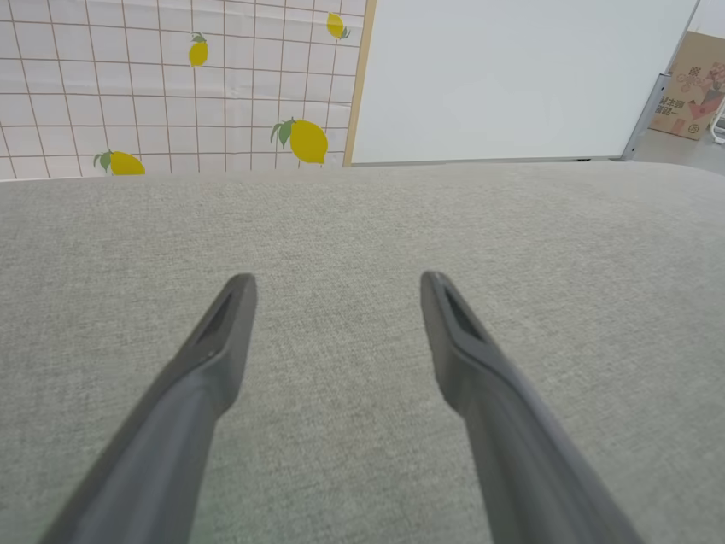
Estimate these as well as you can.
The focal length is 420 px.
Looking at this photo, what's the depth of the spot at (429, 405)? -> 139 mm
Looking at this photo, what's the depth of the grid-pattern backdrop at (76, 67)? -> 576 mm
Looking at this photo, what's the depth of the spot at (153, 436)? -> 65 mm
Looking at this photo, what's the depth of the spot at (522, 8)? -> 1028 mm
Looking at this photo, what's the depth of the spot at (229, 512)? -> 101 mm
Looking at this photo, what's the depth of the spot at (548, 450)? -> 64 mm
